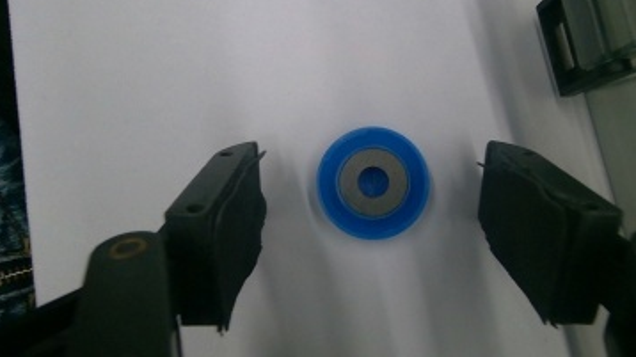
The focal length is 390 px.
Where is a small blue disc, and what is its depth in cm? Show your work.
Location: (372, 174)
Edge pixels: (318, 183), (429, 183)
Size in pixels = 429 - 318 = 111 px
Real size ~ 2.9 cm
Distance = focal length * real size / size in pixels = 390 * 2.9 / 111 = 10.2 cm
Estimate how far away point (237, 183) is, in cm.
7.5
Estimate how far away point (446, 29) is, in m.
0.112
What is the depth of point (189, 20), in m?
0.114
